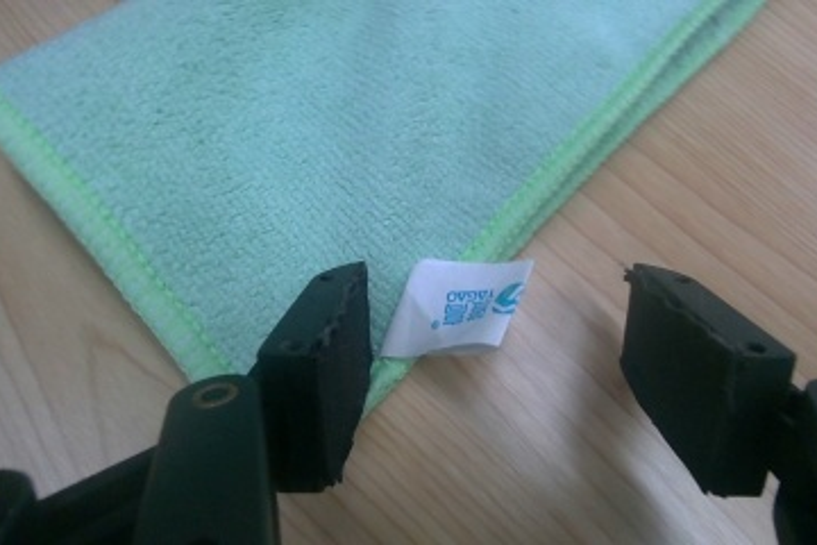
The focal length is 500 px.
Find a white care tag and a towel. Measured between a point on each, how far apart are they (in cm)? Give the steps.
White care tag: pixel (461, 296), depth ≈ 9.2 cm
Towel: pixel (257, 141), depth ≈ 11.6 cm
Offset in the image plane ≈ 5.9 cm
Depth offset = 11.6 - 9.2 = 2.4 cm
Distance = √(offset in the image plane² + depth offset²) = √(5.9² + 2.4²) = 6.4 cm
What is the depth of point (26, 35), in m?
0.144
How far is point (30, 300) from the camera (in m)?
0.112
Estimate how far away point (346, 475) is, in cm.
10.0
